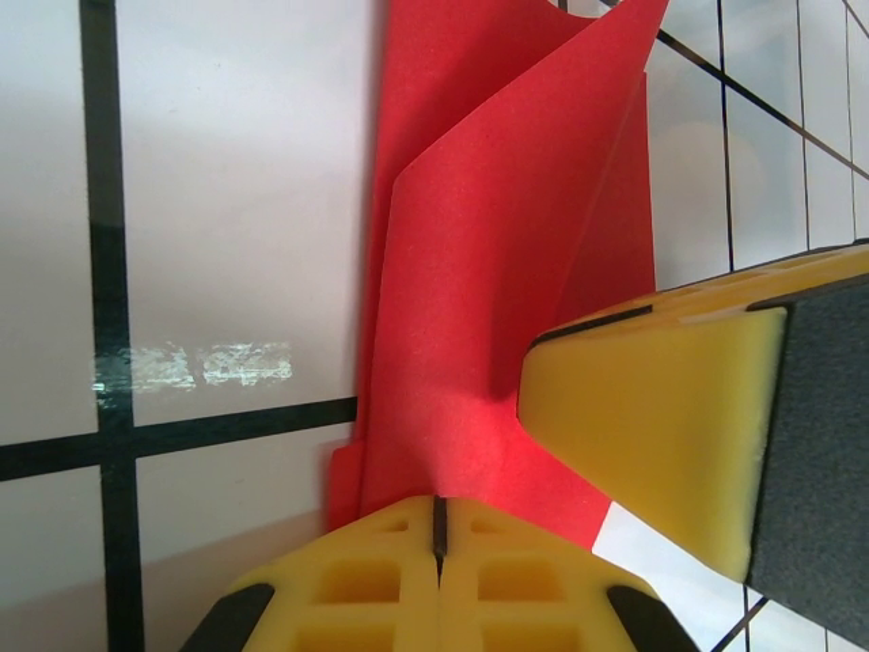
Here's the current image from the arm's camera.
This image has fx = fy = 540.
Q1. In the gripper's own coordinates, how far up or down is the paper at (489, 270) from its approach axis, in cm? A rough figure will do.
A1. 4 up

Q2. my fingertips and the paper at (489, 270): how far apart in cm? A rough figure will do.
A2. 5

